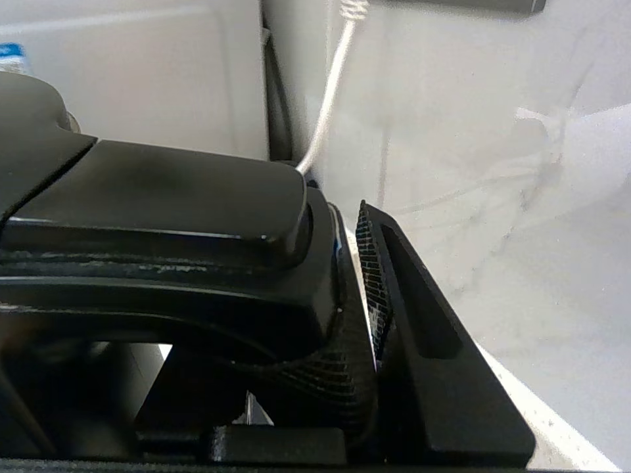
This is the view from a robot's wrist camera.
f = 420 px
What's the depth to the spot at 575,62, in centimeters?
22.1 cm

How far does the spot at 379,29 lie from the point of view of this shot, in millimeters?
326 mm

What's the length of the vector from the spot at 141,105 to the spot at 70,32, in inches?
3.1 in

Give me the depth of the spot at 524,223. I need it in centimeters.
26.9 cm

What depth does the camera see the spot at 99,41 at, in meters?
0.335 m

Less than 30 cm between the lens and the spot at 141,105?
no

